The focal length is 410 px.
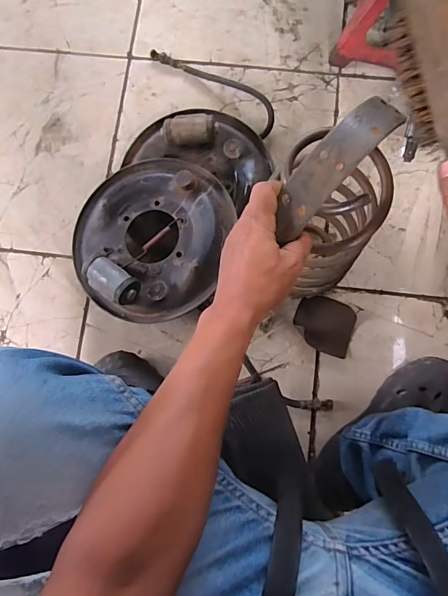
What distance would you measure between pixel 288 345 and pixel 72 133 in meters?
0.562

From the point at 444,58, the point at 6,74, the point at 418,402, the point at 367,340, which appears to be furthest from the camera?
the point at 6,74

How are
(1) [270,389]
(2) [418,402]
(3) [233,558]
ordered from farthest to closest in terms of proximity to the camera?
(2) [418,402] > (1) [270,389] > (3) [233,558]

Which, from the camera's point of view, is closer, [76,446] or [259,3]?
[76,446]

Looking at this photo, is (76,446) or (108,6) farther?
(108,6)

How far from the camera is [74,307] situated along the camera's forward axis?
2.363 feet

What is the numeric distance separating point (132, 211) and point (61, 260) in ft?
0.574

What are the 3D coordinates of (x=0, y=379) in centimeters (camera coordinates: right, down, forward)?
(-14.9, 5.4, 27.5)

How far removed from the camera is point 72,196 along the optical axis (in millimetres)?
738

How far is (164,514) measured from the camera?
268 mm

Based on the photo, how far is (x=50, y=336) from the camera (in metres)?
0.711

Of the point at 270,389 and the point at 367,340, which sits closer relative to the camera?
the point at 270,389

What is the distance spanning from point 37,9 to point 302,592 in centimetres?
102.1

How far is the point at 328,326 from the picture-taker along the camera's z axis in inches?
27.33

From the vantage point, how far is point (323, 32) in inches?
29.46

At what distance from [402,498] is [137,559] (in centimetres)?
25.6

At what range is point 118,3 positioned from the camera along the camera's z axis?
2.529ft

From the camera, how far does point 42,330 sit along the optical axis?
0.717 metres

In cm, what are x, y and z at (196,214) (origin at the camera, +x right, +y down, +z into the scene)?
(-4.4, -13.8, 65.2)

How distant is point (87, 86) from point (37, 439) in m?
0.716

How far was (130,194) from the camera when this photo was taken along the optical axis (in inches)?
25.88

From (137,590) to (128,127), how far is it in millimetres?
723

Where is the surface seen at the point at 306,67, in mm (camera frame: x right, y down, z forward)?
(156, -442, 748)
